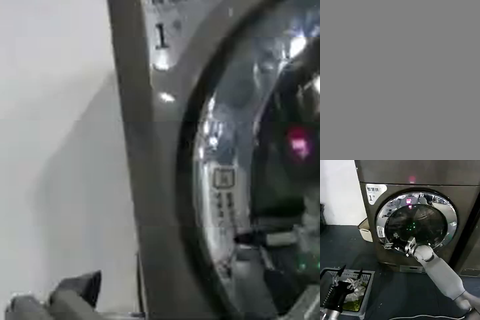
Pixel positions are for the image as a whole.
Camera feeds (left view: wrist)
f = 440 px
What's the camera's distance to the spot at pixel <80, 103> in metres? 1.183 metres
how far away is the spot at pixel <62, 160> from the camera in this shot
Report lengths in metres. 1.165 metres
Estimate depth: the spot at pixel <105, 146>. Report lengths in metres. 1.177 metres
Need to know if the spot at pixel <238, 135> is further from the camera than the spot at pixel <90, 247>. No
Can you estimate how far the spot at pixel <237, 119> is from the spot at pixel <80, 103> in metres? 0.708 metres
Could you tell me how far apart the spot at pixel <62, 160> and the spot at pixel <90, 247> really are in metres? 0.242 metres
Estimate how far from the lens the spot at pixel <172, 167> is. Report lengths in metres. 0.544 metres
